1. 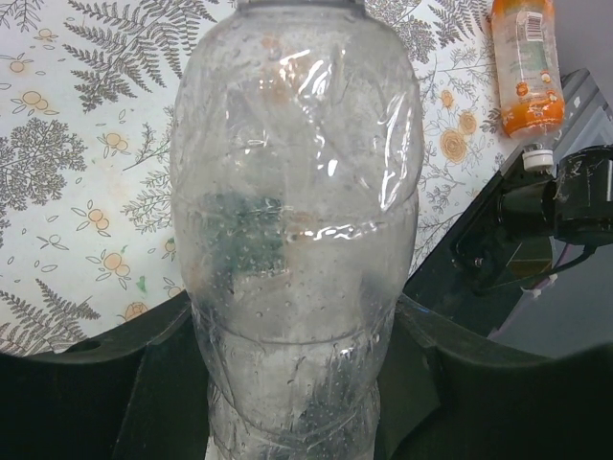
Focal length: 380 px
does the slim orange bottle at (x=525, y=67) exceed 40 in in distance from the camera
no

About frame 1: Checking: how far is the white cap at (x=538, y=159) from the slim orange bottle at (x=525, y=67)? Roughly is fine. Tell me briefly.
My estimate is 4 in.

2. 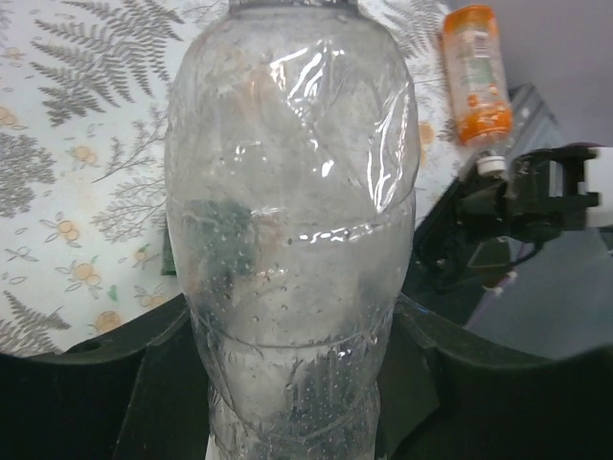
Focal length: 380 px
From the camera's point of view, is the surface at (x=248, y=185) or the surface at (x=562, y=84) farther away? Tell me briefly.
My answer is the surface at (x=562, y=84).

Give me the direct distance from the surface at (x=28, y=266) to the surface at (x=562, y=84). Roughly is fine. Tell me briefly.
roughly 28 in

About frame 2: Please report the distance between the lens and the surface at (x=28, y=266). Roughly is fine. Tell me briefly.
It's about 11 in away.

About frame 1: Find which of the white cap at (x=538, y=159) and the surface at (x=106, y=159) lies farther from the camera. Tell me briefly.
The white cap at (x=538, y=159) is further away.

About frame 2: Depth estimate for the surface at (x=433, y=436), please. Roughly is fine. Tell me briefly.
Looks like 3 in.

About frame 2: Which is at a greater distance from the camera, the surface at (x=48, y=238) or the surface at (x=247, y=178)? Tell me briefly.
The more distant is the surface at (x=48, y=238).

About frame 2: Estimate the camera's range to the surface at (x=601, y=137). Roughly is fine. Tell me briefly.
I'd say 23 in.

